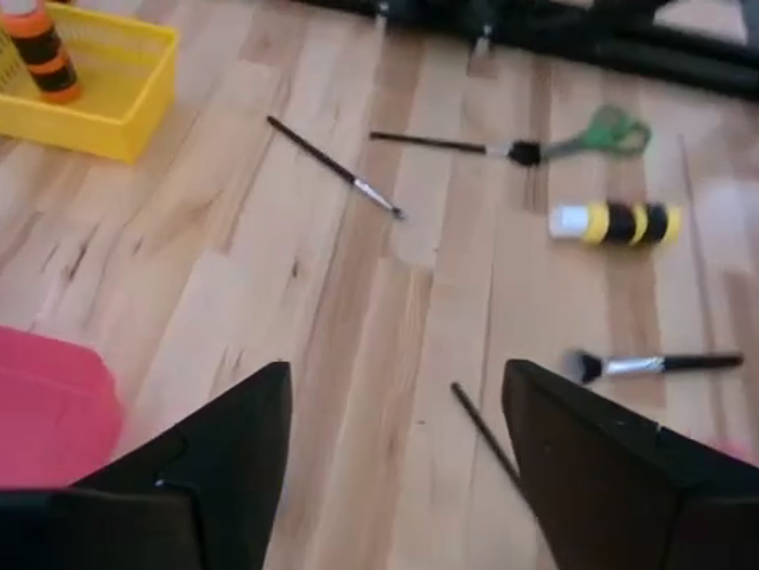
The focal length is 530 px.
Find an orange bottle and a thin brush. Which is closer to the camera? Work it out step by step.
Orange bottle: pixel (26, 23), depth ≈ 38.2 cm
Thin brush: pixel (281, 128), depth ≈ 45.8 cm
Depths: 38.2 < 45.8
Closer to the camera: orange bottle
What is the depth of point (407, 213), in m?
0.428
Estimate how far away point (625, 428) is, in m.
0.074
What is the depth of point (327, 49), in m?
0.519
